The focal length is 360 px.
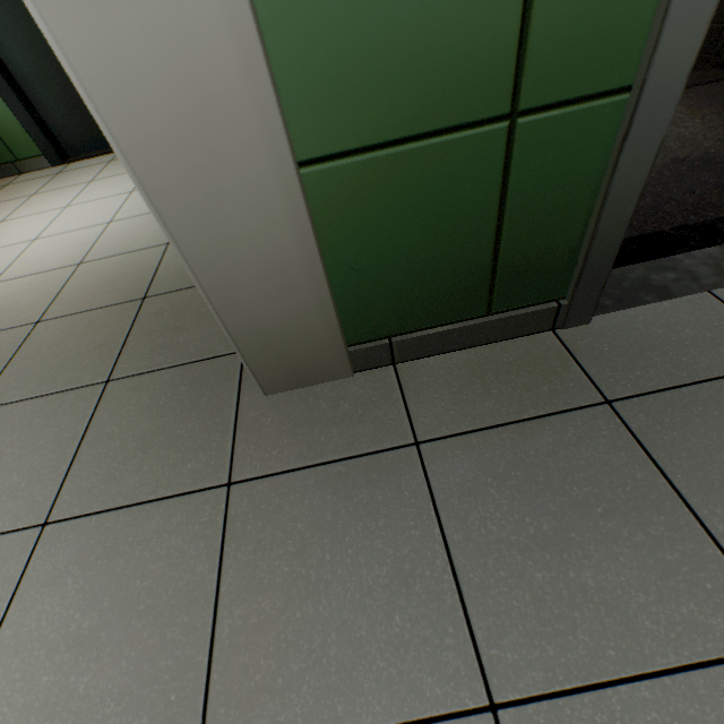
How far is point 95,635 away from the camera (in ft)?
2.50

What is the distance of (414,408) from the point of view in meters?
1.01

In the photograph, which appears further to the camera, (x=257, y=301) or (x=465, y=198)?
(x=257, y=301)

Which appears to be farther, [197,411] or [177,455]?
[197,411]

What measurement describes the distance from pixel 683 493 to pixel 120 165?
423cm

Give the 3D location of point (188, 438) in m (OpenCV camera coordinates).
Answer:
(-0.51, 0.23, 1.07)

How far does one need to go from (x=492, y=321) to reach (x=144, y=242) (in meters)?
1.96

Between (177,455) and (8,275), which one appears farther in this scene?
(8,275)

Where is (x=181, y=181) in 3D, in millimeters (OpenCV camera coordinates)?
(-332, -332, 666)

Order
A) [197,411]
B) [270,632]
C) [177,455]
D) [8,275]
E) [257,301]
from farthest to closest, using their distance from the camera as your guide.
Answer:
[8,275], [197,411], [177,455], [257,301], [270,632]

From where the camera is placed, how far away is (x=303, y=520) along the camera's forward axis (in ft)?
2.79

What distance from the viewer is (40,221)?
2.56 m

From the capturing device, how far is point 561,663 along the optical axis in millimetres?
619

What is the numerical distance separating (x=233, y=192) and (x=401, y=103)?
349 millimetres

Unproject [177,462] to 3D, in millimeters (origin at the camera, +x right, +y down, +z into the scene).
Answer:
(-520, 282, 1019)

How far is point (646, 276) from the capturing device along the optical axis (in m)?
1.21

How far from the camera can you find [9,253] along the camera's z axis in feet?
7.36

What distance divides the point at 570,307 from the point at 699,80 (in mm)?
2602

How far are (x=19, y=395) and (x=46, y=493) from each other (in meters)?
0.54

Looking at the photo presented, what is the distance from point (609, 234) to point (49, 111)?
4732 millimetres

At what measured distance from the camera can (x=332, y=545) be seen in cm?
80

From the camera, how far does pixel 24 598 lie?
835 mm

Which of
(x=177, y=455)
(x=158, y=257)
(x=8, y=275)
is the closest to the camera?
(x=177, y=455)
